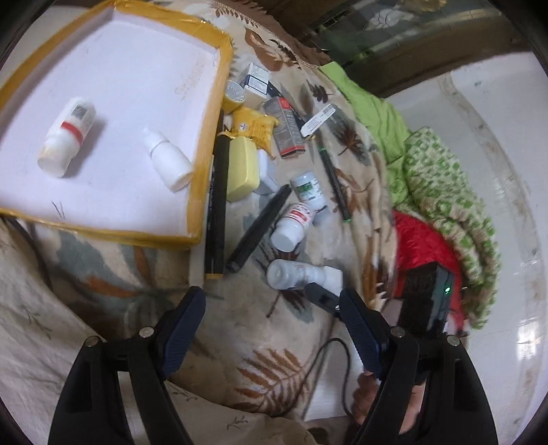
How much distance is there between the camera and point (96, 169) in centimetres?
12.3

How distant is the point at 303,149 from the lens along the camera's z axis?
11.58 inches

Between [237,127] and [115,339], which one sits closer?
[115,339]

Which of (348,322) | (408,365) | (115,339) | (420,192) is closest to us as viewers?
(408,365)

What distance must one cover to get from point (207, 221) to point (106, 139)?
0.124 metres

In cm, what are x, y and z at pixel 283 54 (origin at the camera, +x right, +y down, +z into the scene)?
(2.0, -35.1, 33.8)

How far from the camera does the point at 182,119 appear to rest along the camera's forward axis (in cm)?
18.8

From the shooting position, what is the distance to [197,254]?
175mm

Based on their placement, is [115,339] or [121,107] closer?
[115,339]

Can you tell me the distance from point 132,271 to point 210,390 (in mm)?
119

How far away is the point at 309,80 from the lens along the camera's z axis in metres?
0.456

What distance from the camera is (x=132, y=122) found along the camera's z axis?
0.492 feet

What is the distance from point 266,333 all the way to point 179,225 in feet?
0.475

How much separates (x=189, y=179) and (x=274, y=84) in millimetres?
275

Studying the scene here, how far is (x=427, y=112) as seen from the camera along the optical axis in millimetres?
803

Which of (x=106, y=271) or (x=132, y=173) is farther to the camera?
(x=132, y=173)

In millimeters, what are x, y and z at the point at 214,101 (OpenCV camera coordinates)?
(-65, -133, 199)

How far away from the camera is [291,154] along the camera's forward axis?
11.22 inches

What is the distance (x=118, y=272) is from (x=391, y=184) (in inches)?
24.99

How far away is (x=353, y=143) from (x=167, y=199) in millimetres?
415

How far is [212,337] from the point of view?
167 millimetres

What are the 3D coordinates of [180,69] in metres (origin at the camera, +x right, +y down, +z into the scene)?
(-0.116, -0.195, 0.196)

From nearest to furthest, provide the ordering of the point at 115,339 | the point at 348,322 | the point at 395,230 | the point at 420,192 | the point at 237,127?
the point at 348,322 < the point at 115,339 < the point at 237,127 < the point at 395,230 < the point at 420,192
